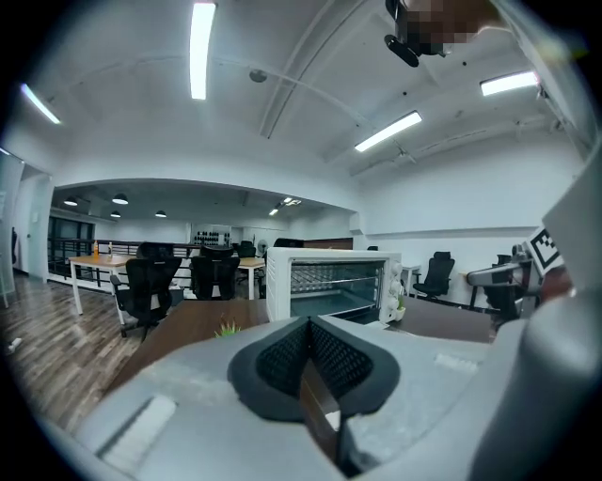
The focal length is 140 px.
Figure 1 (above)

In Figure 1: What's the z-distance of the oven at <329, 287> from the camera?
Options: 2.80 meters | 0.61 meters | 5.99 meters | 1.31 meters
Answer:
0.61 meters
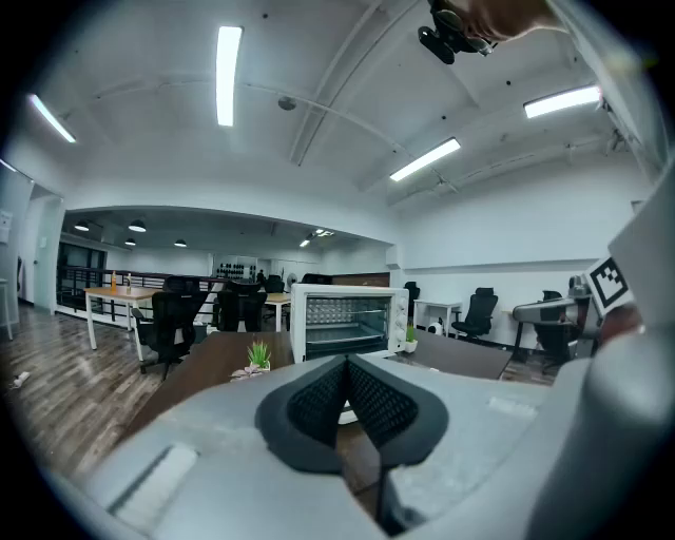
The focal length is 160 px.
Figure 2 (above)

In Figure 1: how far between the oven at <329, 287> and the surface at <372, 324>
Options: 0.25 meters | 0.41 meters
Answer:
0.25 meters
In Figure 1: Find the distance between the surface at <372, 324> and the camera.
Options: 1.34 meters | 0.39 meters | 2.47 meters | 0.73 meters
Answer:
0.39 meters
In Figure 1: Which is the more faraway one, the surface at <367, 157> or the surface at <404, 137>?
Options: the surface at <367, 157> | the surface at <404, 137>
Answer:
the surface at <367, 157>
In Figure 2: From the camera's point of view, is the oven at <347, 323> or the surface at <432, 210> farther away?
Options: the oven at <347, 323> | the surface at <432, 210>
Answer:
the surface at <432, 210>
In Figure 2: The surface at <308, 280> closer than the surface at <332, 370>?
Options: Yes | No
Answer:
No
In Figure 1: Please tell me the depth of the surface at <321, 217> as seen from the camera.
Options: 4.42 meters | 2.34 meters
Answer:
4.42 meters
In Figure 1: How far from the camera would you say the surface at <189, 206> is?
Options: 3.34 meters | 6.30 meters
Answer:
3.34 meters
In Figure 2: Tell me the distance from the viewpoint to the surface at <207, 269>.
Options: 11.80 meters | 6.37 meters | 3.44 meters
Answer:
3.44 meters
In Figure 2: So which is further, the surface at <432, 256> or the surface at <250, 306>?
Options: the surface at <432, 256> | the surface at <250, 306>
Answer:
the surface at <432, 256>
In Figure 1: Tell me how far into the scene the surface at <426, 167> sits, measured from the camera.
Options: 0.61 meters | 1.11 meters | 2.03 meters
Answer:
2.03 meters
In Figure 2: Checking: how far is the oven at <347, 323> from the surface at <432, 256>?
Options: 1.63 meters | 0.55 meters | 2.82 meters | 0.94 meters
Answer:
2.82 meters
